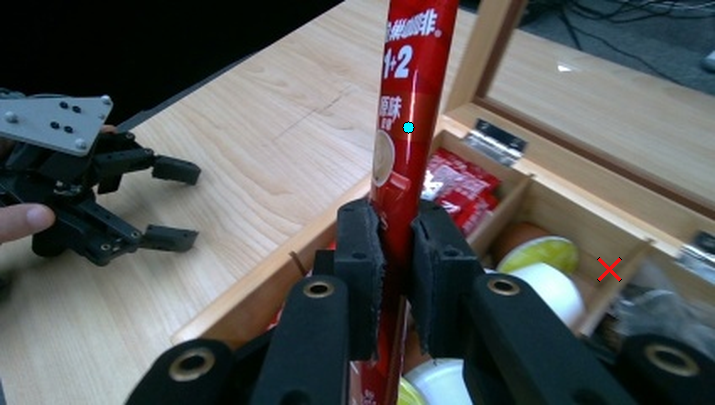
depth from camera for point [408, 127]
8.3 centimetres
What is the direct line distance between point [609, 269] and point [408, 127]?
20.3 centimetres
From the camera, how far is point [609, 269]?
21.8 centimetres
